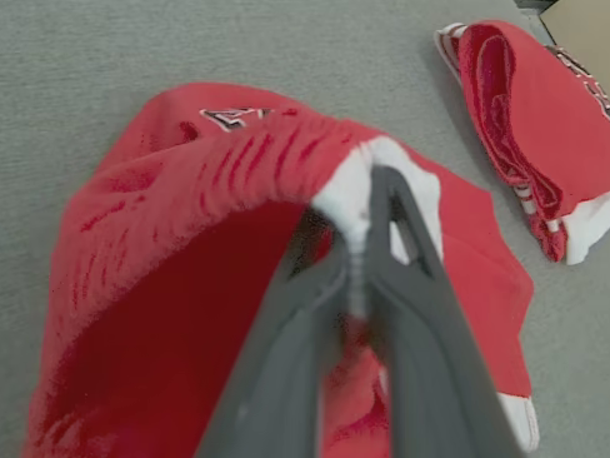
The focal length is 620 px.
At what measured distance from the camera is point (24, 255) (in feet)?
0.70

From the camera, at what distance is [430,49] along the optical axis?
39.0 centimetres

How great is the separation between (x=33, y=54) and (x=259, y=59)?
0.353ft

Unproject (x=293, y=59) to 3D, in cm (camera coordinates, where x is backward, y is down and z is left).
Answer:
(-31.9, -9.1, 0.6)

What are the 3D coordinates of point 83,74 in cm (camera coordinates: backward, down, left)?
(-25.0, -6.3, 9.1)

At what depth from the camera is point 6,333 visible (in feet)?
0.67

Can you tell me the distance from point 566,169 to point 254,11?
0.692 feet

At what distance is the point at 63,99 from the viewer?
9.51 inches

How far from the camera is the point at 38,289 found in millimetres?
213

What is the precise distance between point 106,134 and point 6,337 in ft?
0.27

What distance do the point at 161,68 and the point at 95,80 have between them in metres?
0.03

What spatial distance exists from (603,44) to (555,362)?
101.4 cm

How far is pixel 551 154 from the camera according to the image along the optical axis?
1.194 feet

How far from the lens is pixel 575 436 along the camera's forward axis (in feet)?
1.14

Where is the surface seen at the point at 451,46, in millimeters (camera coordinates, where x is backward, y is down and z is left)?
(-384, -119, -97)

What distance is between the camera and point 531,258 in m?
0.37

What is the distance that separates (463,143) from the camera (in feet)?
1.21
